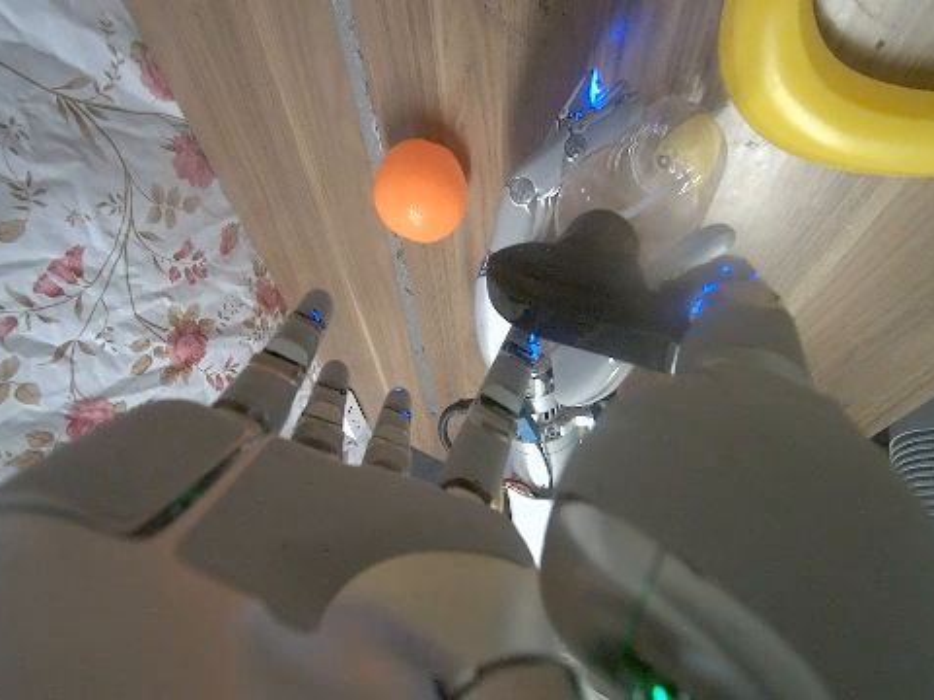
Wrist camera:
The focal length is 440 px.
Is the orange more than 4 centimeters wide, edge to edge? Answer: Yes.
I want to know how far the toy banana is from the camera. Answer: Somewhere near 20.3 centimeters.
